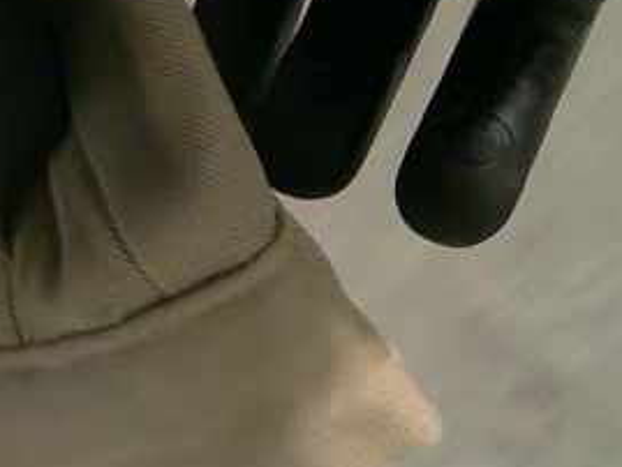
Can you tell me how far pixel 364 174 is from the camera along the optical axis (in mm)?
777

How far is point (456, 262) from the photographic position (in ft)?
2.512

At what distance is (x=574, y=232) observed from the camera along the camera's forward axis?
739mm

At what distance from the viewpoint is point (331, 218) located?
0.788m

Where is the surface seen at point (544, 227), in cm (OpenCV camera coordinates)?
(17.9, -0.5, 74.5)

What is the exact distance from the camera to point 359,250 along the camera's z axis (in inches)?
30.92

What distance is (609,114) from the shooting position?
72.1 centimetres

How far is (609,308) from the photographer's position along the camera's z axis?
0.739 m

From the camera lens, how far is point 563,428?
76.1 centimetres

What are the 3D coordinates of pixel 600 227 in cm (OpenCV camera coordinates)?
(21.7, -0.5, 73.4)

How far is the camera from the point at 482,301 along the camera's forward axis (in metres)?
0.764
